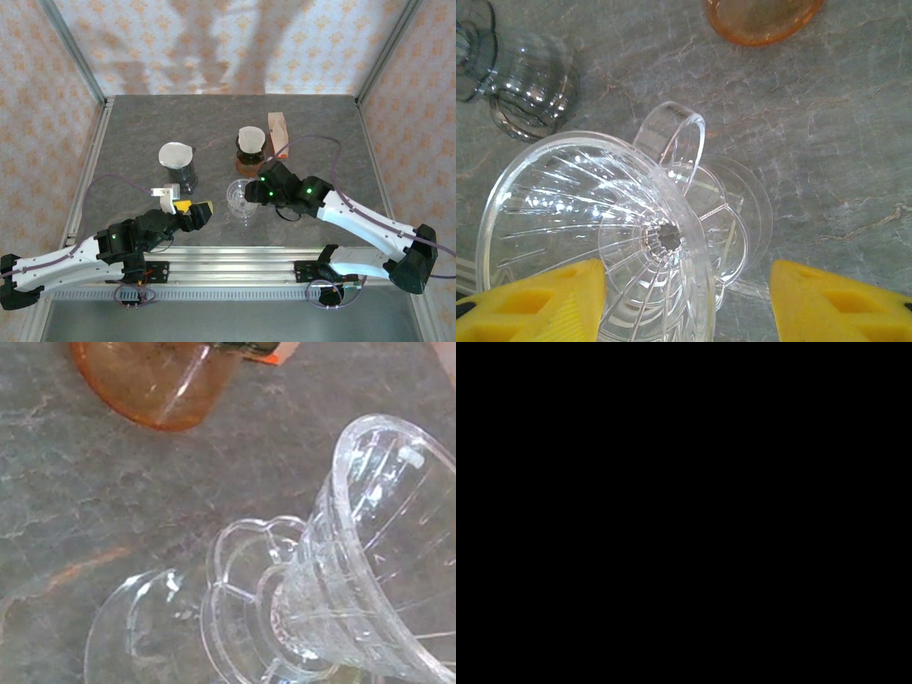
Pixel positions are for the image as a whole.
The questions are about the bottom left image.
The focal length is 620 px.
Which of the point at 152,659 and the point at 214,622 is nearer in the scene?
the point at 214,622

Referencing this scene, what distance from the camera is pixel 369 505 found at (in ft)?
0.77

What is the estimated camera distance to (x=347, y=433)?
0.20m

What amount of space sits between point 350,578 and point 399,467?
7.5cm

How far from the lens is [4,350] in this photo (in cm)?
35.6

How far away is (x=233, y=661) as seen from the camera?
23.0 cm

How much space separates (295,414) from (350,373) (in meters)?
0.13

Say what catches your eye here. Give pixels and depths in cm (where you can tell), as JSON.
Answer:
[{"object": "clear dripper", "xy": [404, 565]}, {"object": "orange carafe", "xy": [143, 353], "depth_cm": 34.4}]

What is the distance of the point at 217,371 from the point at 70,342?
0.09 meters

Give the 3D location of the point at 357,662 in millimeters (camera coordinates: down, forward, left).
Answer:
(50, 207, -43)

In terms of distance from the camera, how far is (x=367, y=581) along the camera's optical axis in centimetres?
17.1

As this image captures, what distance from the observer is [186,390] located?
0.37m

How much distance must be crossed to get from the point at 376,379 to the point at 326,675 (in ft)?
1.49

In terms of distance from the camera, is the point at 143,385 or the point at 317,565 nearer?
the point at 317,565

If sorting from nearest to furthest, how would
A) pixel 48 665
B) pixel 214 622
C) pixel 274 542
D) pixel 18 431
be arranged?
pixel 214 622
pixel 274 542
pixel 48 665
pixel 18 431

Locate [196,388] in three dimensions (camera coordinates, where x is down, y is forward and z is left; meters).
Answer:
(-0.074, 0.372, 0.018)

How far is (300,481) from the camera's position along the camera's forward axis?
47.2 cm

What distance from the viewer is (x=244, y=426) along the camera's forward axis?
460 millimetres
